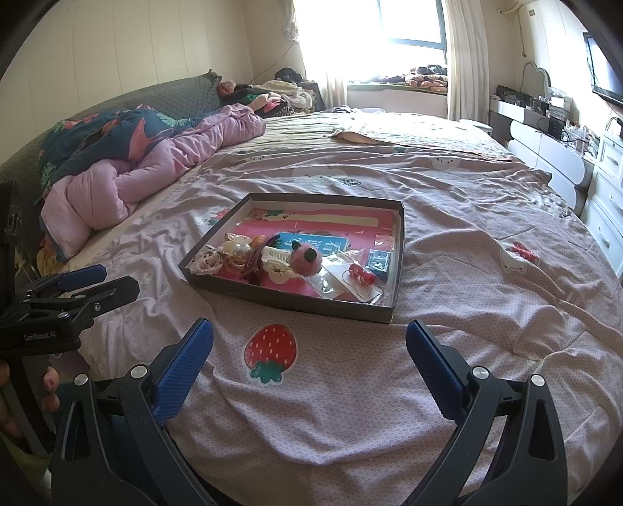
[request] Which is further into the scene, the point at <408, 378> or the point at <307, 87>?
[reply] The point at <307, 87>
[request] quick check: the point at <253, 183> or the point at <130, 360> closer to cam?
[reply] The point at <130, 360>
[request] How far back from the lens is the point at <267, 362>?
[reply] 23 cm
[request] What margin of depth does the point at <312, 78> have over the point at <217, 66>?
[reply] 40 cm
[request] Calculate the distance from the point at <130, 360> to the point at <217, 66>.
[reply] 282 cm
